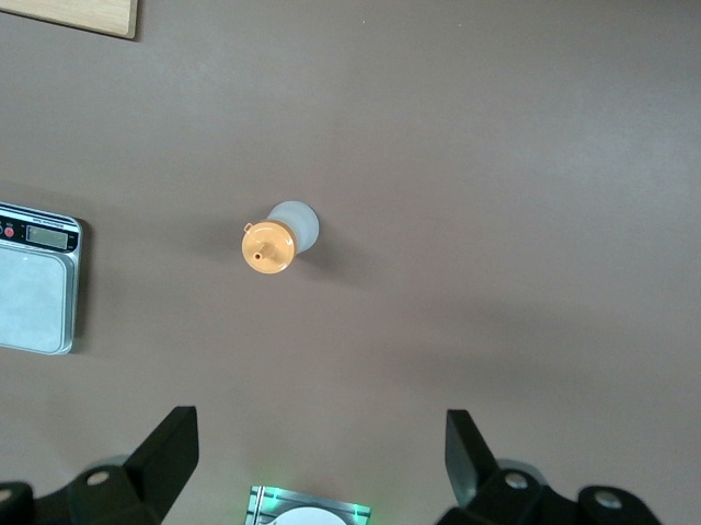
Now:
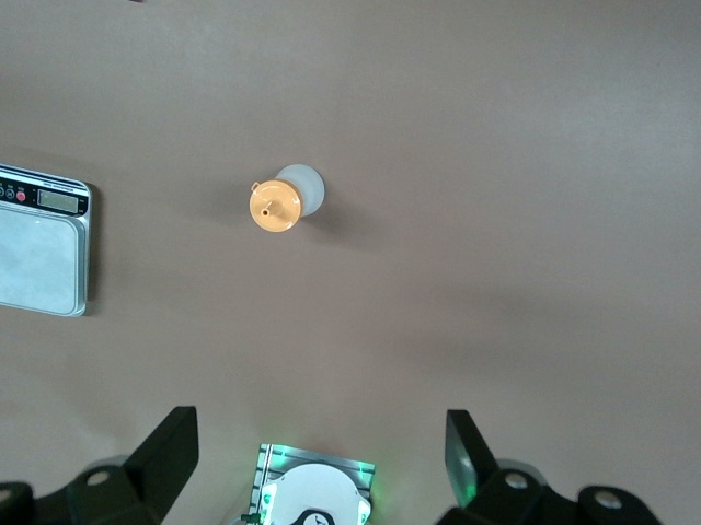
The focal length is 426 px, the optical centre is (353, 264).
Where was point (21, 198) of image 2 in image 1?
[9, 234]
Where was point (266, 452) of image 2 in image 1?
[257, 494]
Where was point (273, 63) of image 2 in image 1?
[268, 101]
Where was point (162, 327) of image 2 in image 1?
[151, 365]
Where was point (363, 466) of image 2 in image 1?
[358, 509]
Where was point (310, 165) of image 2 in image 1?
[304, 202]
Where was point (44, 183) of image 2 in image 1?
[33, 219]
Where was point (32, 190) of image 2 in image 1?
[21, 226]
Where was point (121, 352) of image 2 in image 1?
[108, 391]
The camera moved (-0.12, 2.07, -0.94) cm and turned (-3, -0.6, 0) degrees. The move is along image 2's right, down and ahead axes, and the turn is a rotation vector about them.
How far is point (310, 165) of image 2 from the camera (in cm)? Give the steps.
In image 1: (304, 202)
Lens distortion: small
Corrected for the turn = (304, 202) rotated by (3, 0.6, 0) degrees = (308, 179)
Disparity in y = 179 - 165 = 14 px
Pixels from centre = 179 - 264 = -85 px
Depth = (focal length * move down - pixels from centre * move ahead) / disparity = (426 * 2.07 - (-85) * (-0.94)) / 14 = (881.82 - 79.9) / 14 = 801.92 / 14 = 57.3 cm
